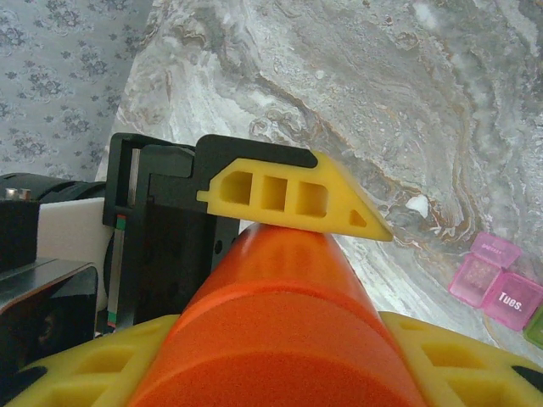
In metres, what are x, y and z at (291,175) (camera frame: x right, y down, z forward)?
(0.006, -0.009, 0.107)

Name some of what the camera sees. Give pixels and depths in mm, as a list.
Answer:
- containers [501, 284]: 255 mm
- table [339, 85]: 358 mm

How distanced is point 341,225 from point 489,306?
0.227 meters

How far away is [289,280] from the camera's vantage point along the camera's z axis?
66 mm

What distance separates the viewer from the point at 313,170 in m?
0.106

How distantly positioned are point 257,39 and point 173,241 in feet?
1.208

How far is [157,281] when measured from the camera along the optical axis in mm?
125

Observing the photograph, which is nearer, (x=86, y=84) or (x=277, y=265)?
(x=277, y=265)

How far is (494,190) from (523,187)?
0.067 ft

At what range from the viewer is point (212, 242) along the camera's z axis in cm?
15.2

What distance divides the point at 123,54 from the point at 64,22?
106 millimetres

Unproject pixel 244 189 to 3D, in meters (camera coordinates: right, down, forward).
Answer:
(-0.010, -0.005, 0.116)

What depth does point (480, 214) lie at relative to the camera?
28.4cm

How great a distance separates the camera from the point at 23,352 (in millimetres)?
65

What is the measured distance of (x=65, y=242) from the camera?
108mm

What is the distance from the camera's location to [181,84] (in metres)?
0.501

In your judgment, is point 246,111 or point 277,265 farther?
point 246,111

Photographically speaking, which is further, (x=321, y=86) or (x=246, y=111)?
(x=246, y=111)
